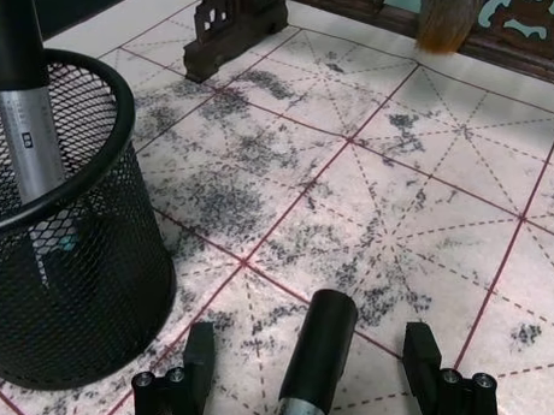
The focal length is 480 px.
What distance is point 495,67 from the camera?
328mm

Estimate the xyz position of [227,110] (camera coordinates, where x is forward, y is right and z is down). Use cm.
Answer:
(30.2, -3.2, -6.2)

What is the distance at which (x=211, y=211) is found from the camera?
0.806 feet

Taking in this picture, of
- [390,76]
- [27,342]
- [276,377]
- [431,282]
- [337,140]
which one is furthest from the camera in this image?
[390,76]

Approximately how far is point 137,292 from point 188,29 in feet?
0.847

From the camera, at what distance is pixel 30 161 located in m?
0.167

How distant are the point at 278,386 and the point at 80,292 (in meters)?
0.083

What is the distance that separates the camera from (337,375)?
179 mm

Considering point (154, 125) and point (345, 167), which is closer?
point (345, 167)

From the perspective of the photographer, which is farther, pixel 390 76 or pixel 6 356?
pixel 390 76

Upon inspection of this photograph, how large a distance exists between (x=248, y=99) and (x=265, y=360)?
17.7cm

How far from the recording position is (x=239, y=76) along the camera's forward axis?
32.6 cm

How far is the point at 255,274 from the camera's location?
0.720ft

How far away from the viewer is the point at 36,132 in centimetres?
16.3

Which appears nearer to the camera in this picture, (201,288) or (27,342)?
(27,342)

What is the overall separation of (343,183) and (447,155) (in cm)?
6.5

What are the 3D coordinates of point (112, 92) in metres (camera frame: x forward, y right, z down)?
(0.157, -0.054, -0.038)

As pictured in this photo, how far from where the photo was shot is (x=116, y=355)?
0.186 meters

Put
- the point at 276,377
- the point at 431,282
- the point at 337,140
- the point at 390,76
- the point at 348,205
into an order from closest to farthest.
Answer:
the point at 276,377
the point at 431,282
the point at 348,205
the point at 337,140
the point at 390,76

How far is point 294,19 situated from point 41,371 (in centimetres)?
30.8

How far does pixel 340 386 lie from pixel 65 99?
0.152 meters

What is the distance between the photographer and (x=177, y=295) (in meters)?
0.213

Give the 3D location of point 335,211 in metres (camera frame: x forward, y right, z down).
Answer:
(0.243, 0.030, 0.002)
